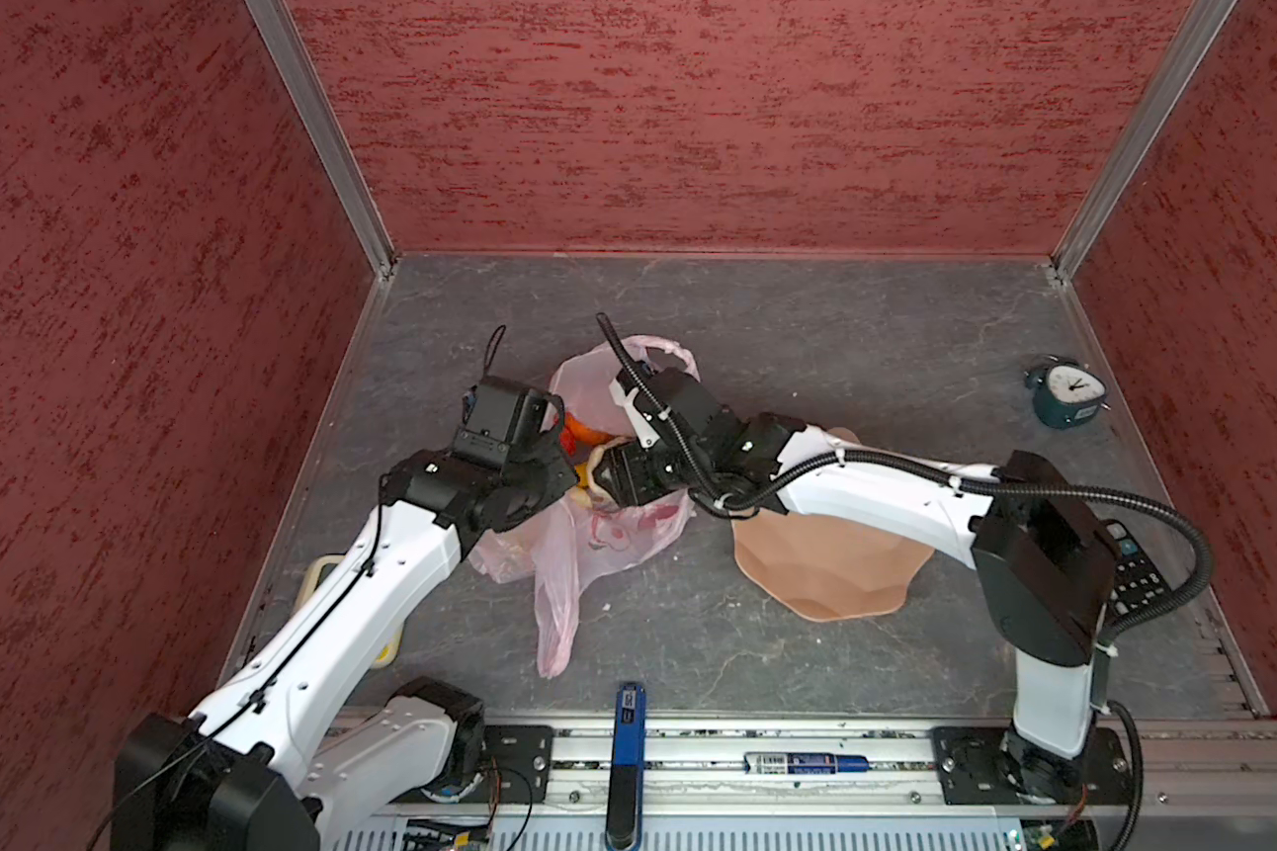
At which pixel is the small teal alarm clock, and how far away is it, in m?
(1067, 393), 1.018 m
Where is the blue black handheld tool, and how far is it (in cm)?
(623, 837), 67.0 cm
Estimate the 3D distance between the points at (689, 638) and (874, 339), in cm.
53.7
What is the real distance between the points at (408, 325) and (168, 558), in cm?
46.8
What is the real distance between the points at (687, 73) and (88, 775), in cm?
100.2
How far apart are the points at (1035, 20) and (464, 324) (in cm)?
93.7
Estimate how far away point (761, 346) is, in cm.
112.5
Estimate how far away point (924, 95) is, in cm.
102.8
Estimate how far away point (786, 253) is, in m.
1.279
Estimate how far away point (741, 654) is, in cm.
82.9
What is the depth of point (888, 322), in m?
1.155
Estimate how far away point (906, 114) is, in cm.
105.1
